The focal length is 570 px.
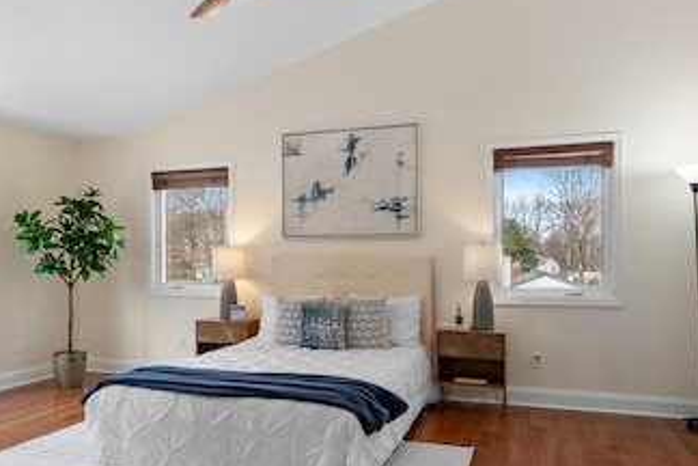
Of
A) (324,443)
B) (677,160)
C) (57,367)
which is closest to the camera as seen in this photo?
(324,443)

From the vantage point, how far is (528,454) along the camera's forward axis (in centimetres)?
343

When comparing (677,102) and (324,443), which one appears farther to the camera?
(677,102)

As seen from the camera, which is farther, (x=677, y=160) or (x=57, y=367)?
(x=57, y=367)

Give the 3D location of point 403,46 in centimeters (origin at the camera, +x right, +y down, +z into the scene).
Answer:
(46, -159, 498)

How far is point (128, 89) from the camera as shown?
499 cm

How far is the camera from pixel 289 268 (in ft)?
16.9

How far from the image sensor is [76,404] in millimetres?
4575

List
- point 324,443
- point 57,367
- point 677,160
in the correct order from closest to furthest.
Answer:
point 324,443
point 677,160
point 57,367

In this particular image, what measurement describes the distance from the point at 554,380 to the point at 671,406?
2.71 feet

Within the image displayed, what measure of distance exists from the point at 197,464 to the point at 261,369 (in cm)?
73

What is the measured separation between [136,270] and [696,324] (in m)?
5.07

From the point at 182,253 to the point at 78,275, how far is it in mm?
1086

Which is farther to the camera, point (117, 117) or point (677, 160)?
point (117, 117)

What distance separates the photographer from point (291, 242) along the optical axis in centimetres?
524

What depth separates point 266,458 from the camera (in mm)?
2724

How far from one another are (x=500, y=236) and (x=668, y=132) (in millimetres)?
1436

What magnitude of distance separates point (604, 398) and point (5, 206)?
5.48 m

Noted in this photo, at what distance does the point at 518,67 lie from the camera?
4686mm

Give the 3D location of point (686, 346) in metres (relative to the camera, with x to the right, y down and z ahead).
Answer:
(2.51, 0.86, 4.23)

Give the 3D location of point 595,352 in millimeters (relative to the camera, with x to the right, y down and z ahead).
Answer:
(1911, 943, 4394)

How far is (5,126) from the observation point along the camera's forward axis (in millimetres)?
5279

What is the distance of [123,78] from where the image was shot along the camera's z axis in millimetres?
4789
